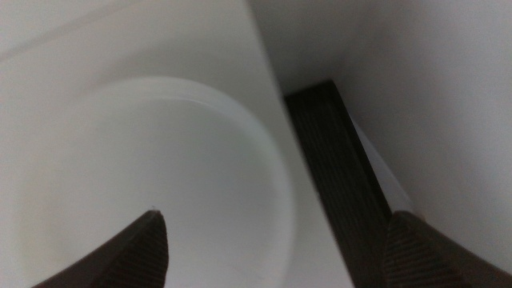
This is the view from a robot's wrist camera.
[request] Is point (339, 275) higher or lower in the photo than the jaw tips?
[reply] Point (339, 275) is lower in the photo.
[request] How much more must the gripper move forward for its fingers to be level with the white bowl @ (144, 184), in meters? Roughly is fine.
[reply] In the pointing direction, the distance still to close between the jaws and the white bowl @ (144, 184) is 0.13 meters.
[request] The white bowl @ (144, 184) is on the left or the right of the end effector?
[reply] The side of the gripper that the white bowl @ (144, 184) is on is the left.
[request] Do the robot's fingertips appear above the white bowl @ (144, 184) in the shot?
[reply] No.
